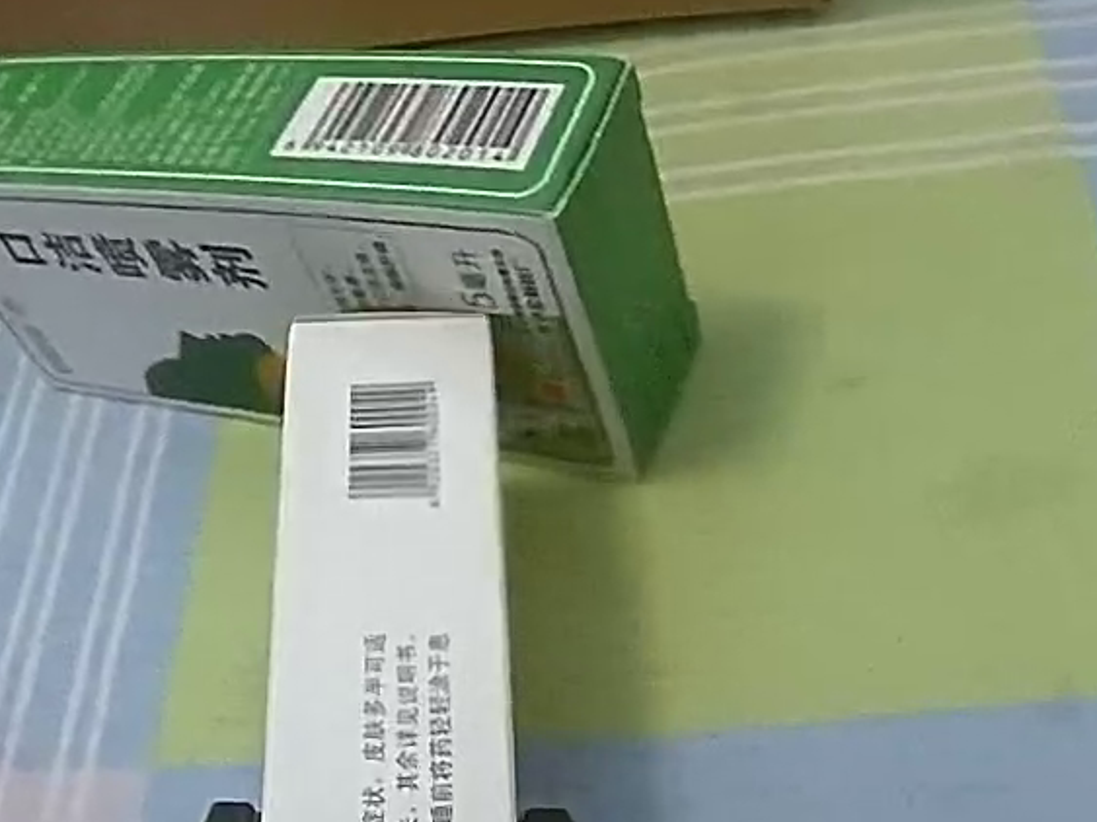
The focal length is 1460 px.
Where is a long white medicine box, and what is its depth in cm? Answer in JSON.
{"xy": [392, 704], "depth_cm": 14.1}
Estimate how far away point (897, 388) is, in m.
0.20
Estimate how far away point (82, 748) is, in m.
0.21
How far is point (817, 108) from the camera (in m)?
0.24
